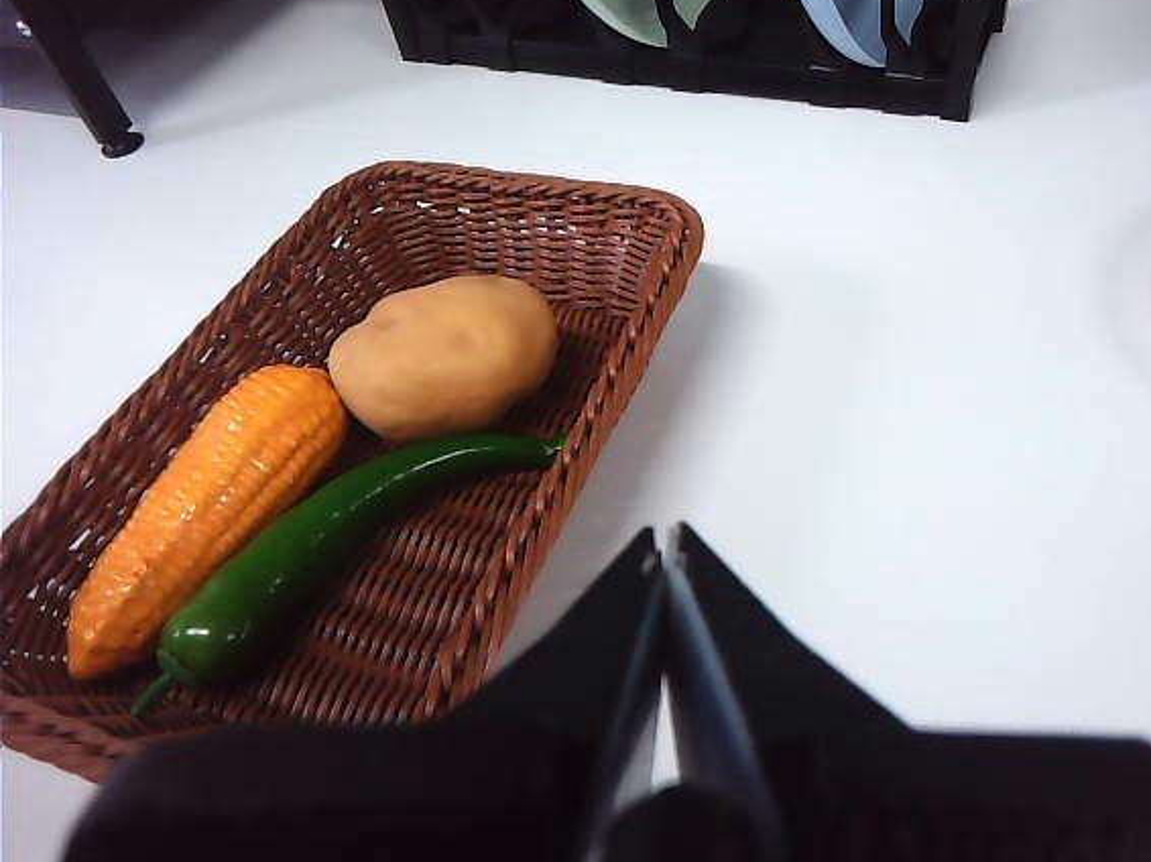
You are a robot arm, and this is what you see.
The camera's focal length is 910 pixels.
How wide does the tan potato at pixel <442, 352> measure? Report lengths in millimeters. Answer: Approximately 61 millimeters.
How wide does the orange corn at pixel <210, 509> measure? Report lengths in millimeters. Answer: Approximately 39 millimeters.
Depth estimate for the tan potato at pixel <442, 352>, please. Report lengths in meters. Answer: Maybe 0.355 meters.
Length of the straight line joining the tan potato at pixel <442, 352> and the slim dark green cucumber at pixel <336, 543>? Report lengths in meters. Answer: That's roughly 0.080 meters.
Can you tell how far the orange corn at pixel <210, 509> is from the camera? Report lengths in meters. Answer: It's roughly 0.333 meters from the lens.
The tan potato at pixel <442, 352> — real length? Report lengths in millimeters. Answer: 90 millimeters or so.
